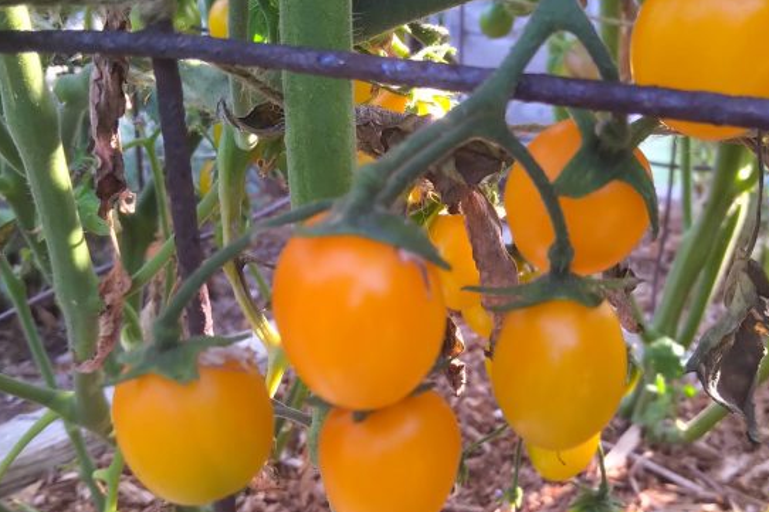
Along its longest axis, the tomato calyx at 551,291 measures two centimetres.
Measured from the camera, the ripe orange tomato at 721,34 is seventeen centimetres away.
